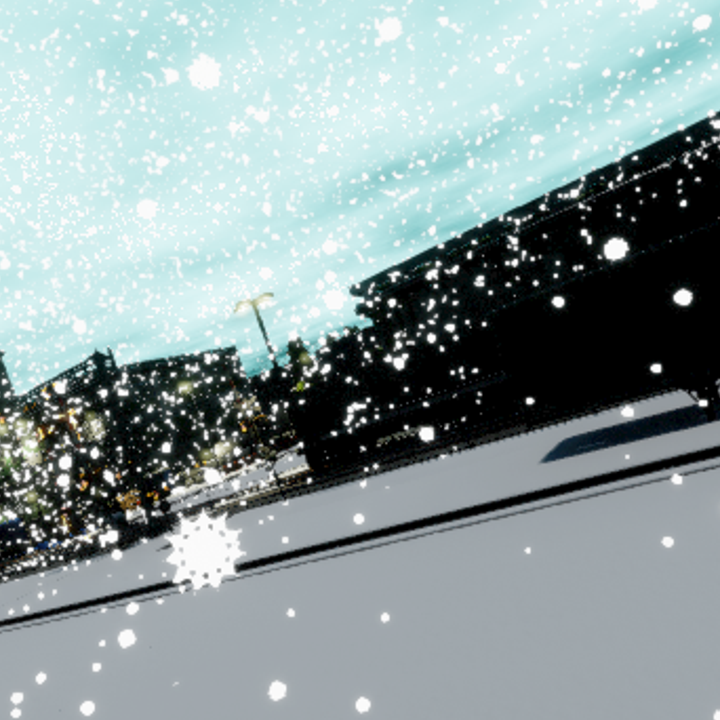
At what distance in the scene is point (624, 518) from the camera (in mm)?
10648

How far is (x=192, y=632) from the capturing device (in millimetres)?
12285

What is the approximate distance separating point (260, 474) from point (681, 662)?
48.2m

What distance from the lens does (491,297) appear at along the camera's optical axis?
152 feet

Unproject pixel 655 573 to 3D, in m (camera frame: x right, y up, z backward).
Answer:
(3.36, -2.51, -8.19)

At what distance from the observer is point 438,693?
22.5ft

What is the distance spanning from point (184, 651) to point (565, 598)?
6.58 m

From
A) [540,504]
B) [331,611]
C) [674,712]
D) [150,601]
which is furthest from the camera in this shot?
[150,601]

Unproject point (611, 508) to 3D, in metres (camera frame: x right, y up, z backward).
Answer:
(3.99, -2.46, -11.42)

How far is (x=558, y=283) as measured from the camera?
49.8ft

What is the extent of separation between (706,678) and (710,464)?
6.81 meters

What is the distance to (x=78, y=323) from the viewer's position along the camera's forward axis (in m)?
8.03

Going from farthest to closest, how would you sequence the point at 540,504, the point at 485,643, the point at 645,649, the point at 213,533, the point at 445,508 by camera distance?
the point at 445,508 → the point at 540,504 → the point at 485,643 → the point at 645,649 → the point at 213,533

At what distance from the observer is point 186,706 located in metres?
8.68

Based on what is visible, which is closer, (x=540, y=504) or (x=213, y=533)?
(x=213, y=533)

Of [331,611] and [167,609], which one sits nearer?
[331,611]

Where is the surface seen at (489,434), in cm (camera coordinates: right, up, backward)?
(439, -273, -2438)

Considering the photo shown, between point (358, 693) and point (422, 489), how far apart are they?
10.5m

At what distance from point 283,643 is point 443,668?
3.43 metres

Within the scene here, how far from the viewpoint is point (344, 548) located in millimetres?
14771

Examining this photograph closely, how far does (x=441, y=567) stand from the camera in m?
11.3

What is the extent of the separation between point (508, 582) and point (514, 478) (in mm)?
5766

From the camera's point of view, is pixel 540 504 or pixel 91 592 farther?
pixel 91 592
